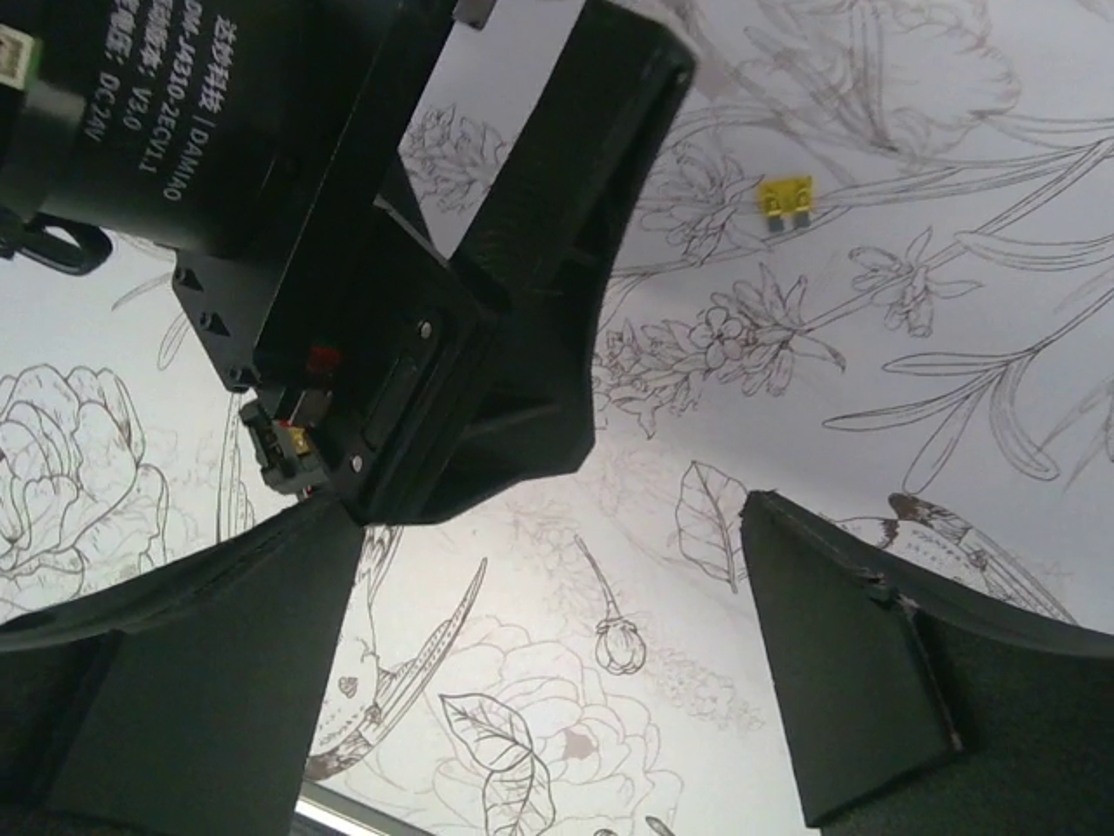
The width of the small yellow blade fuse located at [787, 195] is 2 centimeters.
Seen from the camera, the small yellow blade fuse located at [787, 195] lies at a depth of 25 centimeters.
